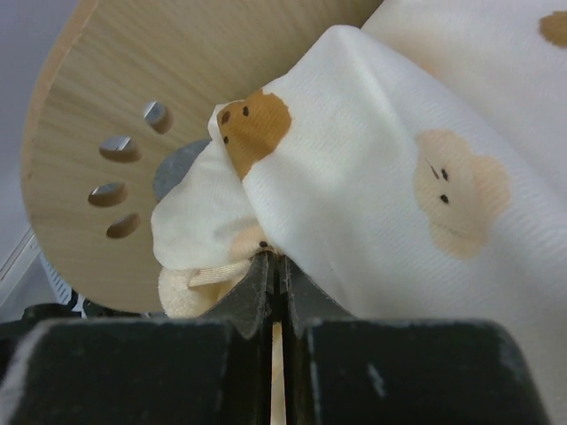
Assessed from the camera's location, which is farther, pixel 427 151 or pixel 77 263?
pixel 77 263

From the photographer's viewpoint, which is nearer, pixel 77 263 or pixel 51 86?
pixel 51 86

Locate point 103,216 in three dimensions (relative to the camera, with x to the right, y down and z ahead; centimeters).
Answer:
(-9.0, 0.2, 17.3)

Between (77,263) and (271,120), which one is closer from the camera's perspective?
(271,120)

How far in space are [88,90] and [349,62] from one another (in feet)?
0.33

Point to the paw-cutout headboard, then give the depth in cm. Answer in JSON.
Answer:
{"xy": [133, 80], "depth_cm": 14.2}

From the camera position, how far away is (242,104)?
0.13 m

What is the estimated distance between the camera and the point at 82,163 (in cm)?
15.0

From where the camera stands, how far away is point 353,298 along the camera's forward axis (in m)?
0.12

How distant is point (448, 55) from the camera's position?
0.412 feet

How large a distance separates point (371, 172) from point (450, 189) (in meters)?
0.03

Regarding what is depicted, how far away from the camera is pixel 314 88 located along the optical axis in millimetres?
126

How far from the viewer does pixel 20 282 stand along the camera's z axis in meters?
0.62

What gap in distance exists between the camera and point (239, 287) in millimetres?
100

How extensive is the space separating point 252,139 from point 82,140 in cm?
7.5

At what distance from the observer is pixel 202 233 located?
0.423 ft

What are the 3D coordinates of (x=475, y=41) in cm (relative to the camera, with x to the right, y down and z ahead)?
(6.9, -6.1, 12.2)

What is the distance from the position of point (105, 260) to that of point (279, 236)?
4.65 inches
